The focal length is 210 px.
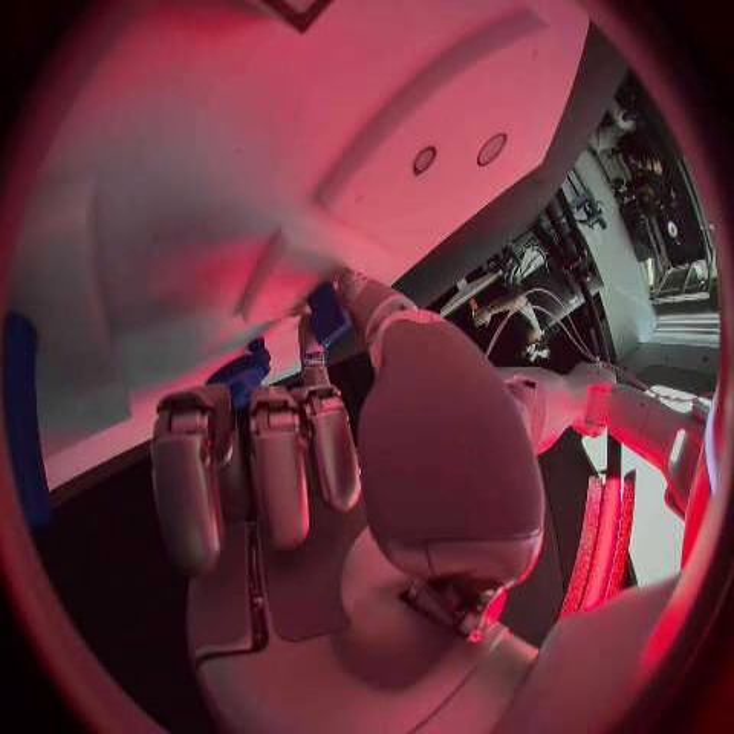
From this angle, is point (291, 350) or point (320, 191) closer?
point (320, 191)

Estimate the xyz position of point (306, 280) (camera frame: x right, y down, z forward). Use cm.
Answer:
(-3.0, -3.8, 10.9)

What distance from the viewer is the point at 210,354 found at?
11.8 centimetres

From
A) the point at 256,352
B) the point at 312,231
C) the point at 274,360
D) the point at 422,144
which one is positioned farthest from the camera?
the point at 274,360

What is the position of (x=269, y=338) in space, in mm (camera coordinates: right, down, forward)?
(-75, -18, 161)

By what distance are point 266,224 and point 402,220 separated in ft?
0.26

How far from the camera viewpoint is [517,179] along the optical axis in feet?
0.43

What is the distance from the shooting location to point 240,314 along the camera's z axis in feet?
0.35

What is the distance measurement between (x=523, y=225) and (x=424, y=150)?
452 millimetres

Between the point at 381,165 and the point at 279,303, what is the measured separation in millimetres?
78

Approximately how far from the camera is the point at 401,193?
86 mm

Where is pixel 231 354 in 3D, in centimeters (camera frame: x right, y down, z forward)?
(-9.8, -0.8, 13.8)

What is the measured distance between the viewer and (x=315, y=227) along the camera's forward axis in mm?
83

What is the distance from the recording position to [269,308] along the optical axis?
10.8cm

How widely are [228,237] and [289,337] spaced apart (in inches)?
4.90

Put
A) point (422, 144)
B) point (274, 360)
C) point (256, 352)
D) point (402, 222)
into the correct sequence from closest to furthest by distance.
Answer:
point (422, 144) → point (402, 222) → point (256, 352) → point (274, 360)

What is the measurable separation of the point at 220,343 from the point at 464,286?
1538mm

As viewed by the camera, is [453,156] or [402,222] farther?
[402,222]

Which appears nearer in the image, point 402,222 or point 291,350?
point 402,222

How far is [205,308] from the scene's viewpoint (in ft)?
0.27

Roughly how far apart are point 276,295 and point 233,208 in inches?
1.93

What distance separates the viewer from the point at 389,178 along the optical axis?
0.07 meters

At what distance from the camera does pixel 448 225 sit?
0.507ft
